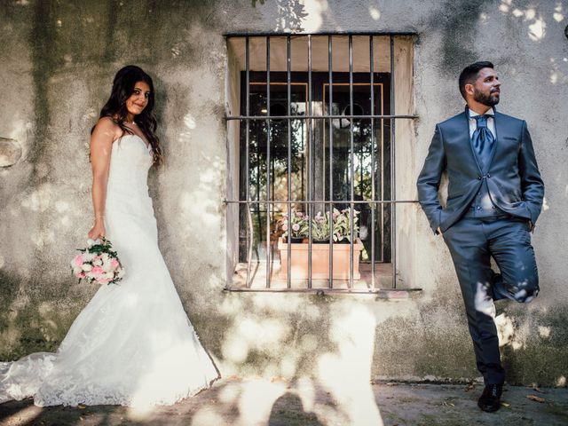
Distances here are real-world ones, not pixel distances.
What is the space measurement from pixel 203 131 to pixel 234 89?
3.52 feet

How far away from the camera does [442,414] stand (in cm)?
331

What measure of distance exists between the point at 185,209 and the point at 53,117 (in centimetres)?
139

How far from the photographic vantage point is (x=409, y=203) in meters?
4.18

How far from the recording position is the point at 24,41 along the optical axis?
409 cm

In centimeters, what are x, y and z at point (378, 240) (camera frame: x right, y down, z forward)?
(118, 34, 591)

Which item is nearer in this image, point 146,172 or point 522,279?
point 522,279

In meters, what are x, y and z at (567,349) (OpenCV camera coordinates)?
(2.32, 1.12, 3.86)

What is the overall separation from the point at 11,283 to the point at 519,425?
4.12m

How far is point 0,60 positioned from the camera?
4.10 meters

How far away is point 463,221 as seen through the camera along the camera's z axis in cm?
341

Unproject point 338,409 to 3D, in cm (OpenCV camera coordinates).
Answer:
(39, 141, 338)

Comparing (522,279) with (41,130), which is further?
(41,130)

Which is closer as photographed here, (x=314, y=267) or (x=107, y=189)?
(x=107, y=189)

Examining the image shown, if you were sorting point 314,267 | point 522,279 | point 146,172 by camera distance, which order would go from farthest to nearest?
point 314,267 → point 146,172 → point 522,279

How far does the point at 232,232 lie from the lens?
471cm

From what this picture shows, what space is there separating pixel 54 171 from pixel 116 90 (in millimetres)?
987

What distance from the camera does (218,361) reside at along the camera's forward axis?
4020 millimetres

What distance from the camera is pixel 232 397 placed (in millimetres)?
3576

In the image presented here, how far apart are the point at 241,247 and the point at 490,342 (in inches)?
125

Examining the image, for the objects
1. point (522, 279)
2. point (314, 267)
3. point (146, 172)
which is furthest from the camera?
point (314, 267)

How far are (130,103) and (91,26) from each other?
3.04ft

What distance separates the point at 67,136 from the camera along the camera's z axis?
4062mm
